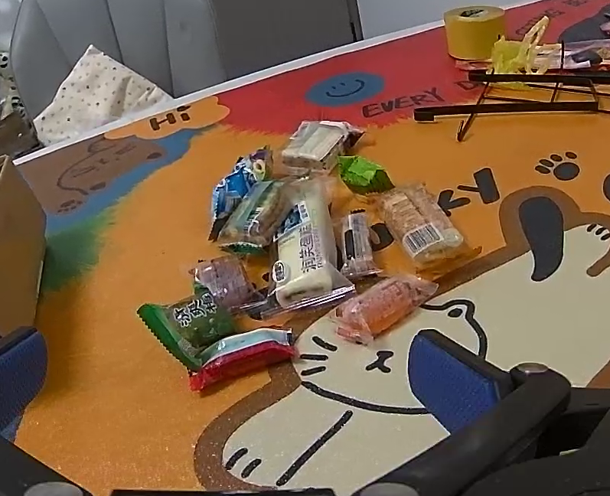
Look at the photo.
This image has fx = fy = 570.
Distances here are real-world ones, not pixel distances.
Next, the distance between point (262, 479) and point (148, 439). Round it. Tell me briefly. The distance separating point (262, 479) and point (148, 439) is roughly 8 cm.
What's the distance to point (65, 300) from the camera position? Round it. Tell me briefly. Point (65, 300) appears at a camera distance of 45 cm.
Distance between point (168, 318) and point (97, 20) please
Round it. Tell me briefly. From point (168, 318) to point (97, 20) it is 104 cm.
